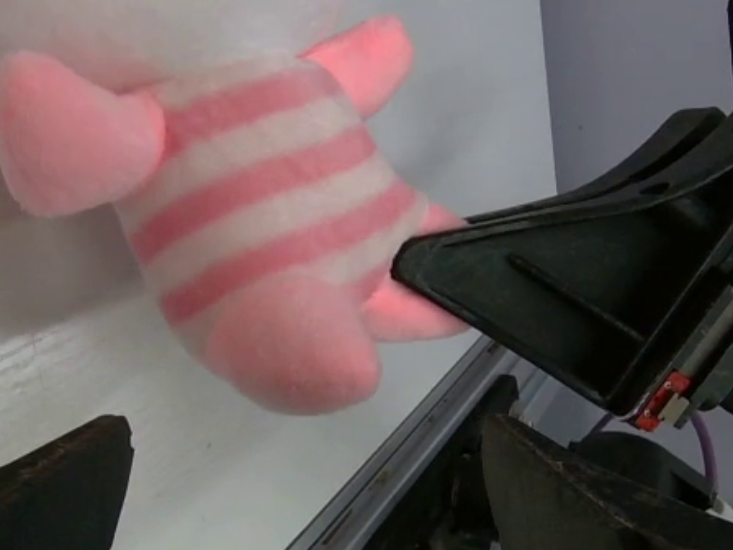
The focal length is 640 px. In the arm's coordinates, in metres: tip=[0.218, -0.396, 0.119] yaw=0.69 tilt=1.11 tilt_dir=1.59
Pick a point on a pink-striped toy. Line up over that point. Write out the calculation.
Pink-striped toy: pixel (182, 90)
Where the gripper would land: (61, 385)
Offset right in the image ≈ -0.010 m (measured in the arm's xy plane; from this camera angle, the point appears right of the landing spot)
Offset up in the image ≈ 0.079 m
Image right, in the arm's axes = (cos(yaw), sin(yaw)) = (cos(0.69), sin(0.69)) = (0.771, 0.637)
Image up, in the arm's axes = (-sin(yaw), cos(yaw)) = (-0.637, 0.771)
Move = offset right * image right + offset up * image up = -0.010 * (0.771, 0.637) + 0.079 * (-0.637, 0.771) = (-0.058, 0.055) m
Target = tip + move = (0.218, -0.396) + (-0.058, 0.055) = (0.160, -0.341) m
Length of the move = sqrt((-0.058)^2 + 0.055^2) = 0.080 m
Lined up already (within 0.02 m)? 0.080 >= 0.02, so no
